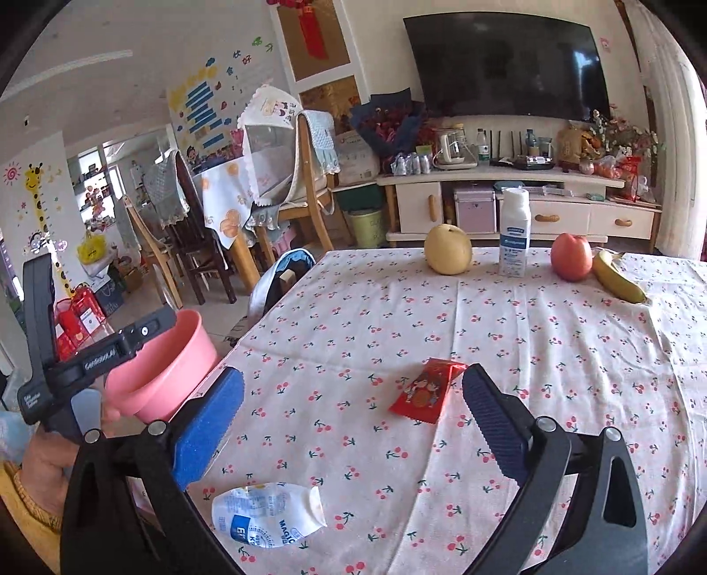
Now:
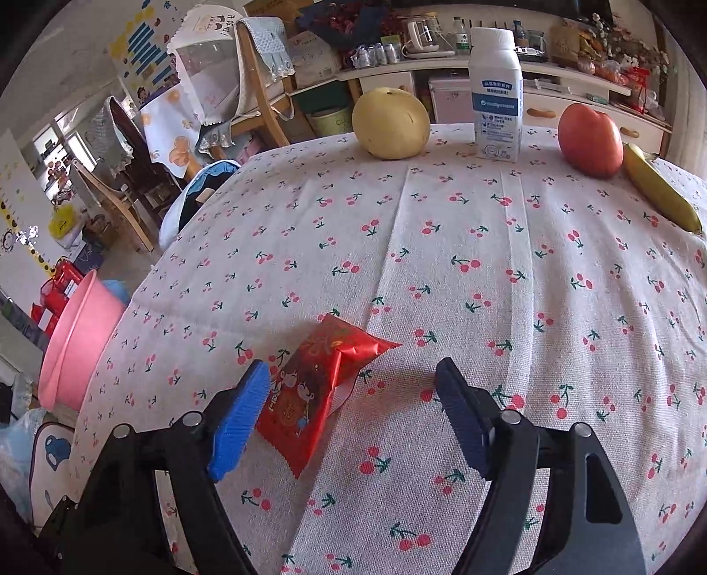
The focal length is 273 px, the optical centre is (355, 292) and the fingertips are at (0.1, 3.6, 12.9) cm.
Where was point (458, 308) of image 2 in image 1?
[493, 356]
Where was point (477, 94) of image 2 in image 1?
[503, 235]
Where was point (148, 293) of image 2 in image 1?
[261, 341]
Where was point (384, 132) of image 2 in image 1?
[445, 256]
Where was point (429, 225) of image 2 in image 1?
[475, 317]
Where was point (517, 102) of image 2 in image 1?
[526, 240]
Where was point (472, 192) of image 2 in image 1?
[497, 298]
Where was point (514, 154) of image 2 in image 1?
[521, 272]
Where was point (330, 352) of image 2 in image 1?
[447, 367]
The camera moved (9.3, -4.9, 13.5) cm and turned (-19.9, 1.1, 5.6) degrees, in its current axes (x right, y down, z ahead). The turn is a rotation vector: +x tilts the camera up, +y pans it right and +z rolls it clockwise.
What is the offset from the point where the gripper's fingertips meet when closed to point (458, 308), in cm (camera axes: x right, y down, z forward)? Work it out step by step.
In image 1: (493, 356)
Lens distortion: too large to triangulate
Depth by eye ≈ 14.2 cm
Right of the camera ≈ 5.6 cm
Down from the camera ≈ 0.8 cm
From the fingertips = (right, down, depth) - fingertips = (5.6, 0.8, 14.2) - (0.1, 3.6, 12.9) = (5.5, -2.8, 1.3) cm
Between the fingers? no
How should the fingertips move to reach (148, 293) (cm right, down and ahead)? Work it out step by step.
In image 1: (261, 341)
Lens distortion: too large to triangulate
Depth by eye ≈ 24.6 cm
Right of the camera ≈ -23.7 cm
Down from the camera ≈ 0.1 cm
From the fingertips = (right, down, depth) - fingertips = (-23.7, 0.1, 24.6) - (0.1, 3.6, 12.9) = (-23.8, -3.5, 11.7) cm
Between the fingers? no
